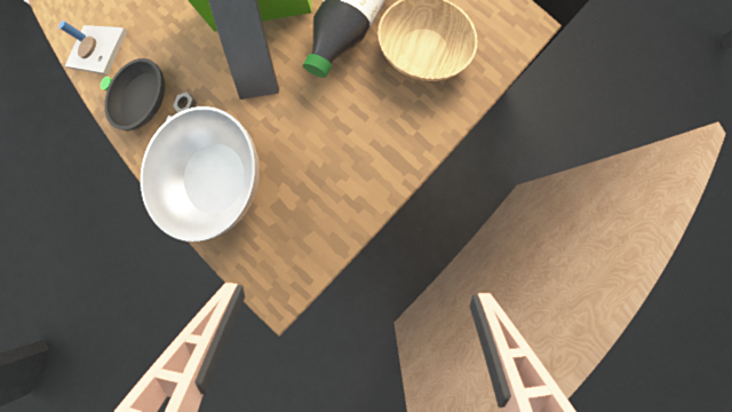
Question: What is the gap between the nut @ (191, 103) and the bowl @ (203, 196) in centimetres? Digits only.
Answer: 3

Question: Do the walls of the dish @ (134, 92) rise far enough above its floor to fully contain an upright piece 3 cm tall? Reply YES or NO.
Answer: NO

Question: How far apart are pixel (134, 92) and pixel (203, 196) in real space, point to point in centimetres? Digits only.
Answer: 20

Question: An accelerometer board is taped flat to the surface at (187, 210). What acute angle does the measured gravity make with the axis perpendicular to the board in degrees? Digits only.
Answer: 37

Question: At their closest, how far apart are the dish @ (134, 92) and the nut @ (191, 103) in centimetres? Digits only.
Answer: 2

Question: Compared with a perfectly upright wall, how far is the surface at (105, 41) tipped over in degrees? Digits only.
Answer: 90

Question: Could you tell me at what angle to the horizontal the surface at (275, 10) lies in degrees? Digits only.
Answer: 90

